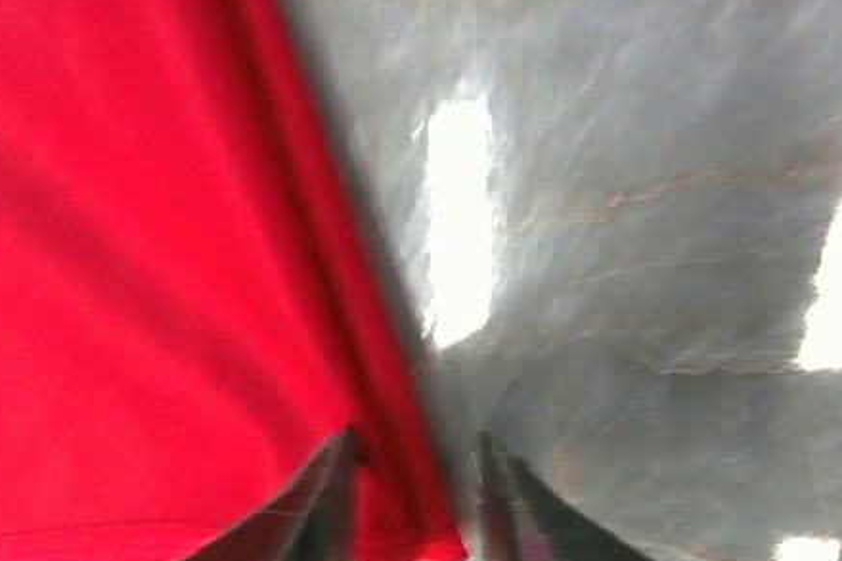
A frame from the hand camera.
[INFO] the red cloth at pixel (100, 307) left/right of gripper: Left.
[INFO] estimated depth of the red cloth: 178 mm.
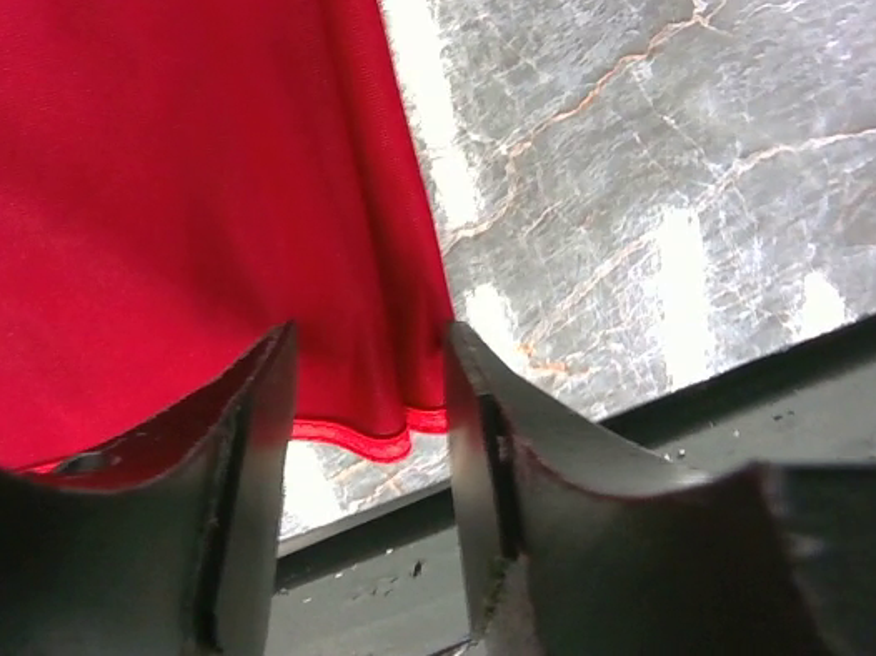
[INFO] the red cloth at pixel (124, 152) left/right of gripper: Left.
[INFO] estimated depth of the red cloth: 130 mm.
